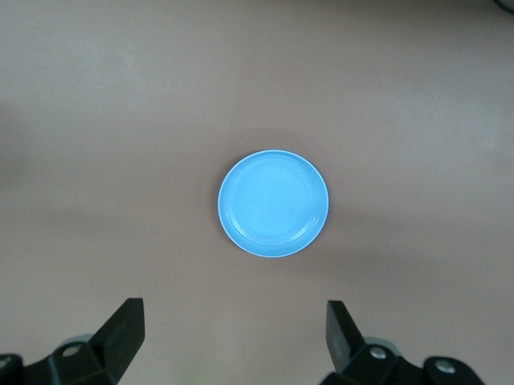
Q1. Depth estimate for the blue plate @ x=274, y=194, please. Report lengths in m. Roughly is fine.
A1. Roughly 0.57 m.

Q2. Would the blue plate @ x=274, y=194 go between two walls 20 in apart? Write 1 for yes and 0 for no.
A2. 1

